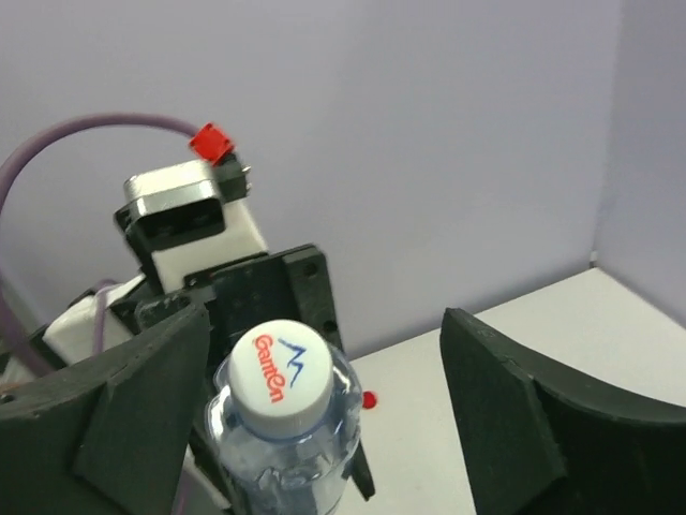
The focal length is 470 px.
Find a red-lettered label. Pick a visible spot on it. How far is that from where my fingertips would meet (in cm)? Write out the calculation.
Where the fingertips would meet: pixel (323, 314), depth ≈ 14.9 cm
Red-lettered label: pixel (274, 378), depth ≈ 13.6 cm
Ahead = object depth − fingertip depth = 13.6 − 14.9 = -1.3 cm
Right of the fingertips ≈ -1.4 cm
Down from the fingertips ≈ 1.7 cm
Distance = √(ahead² + right² + down²) = √((-1.3)² + (-1.4)² + 1.7²) = 2.6 cm
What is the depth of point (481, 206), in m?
0.85
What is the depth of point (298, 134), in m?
0.68
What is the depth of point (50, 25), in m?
0.54
